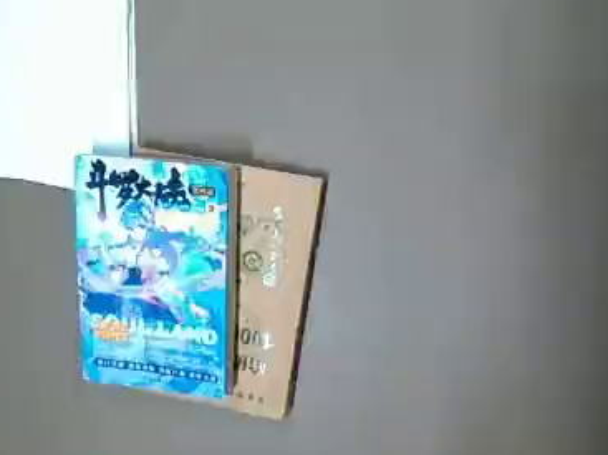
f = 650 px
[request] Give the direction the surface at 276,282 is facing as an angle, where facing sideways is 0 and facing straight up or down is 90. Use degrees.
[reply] 84°
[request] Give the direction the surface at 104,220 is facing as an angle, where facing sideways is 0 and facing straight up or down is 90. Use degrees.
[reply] 86°
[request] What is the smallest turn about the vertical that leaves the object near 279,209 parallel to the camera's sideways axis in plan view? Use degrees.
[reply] 86°
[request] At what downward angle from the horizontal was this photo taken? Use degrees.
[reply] 76°
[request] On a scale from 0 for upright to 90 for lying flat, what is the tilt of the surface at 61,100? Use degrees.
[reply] 89°
